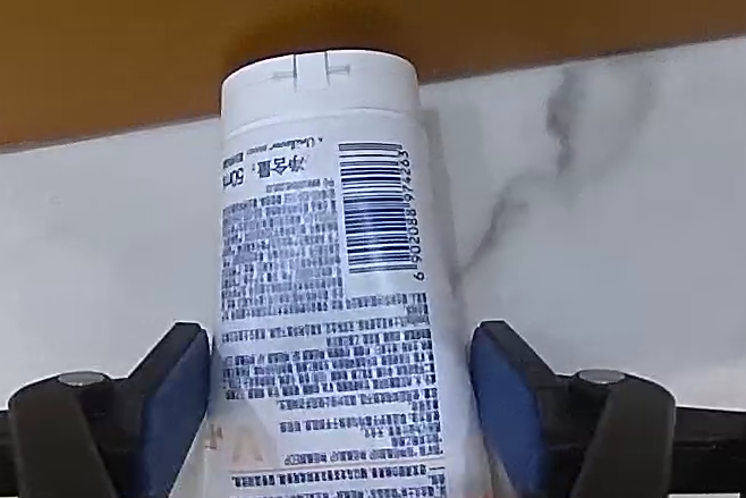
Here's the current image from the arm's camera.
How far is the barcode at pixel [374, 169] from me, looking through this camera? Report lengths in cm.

15.6

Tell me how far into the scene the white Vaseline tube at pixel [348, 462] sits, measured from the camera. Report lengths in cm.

12.9

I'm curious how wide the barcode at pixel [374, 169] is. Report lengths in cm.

1.2

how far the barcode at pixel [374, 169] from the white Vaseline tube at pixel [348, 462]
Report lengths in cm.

5.4

